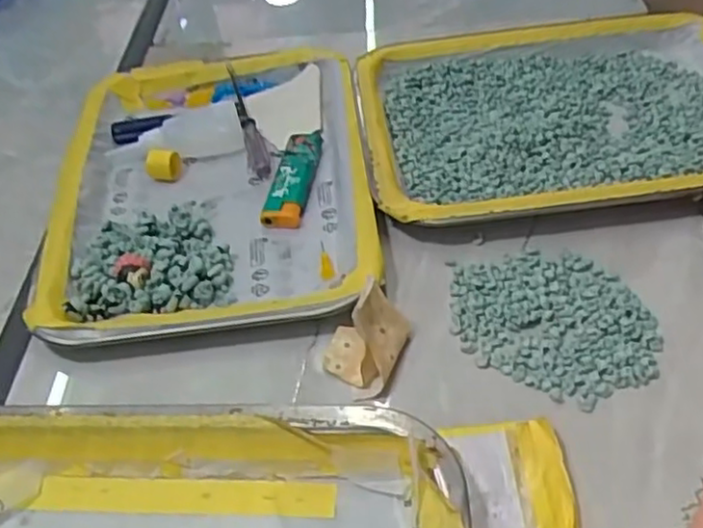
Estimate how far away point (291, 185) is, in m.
0.440
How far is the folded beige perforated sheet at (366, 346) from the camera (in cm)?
34.9
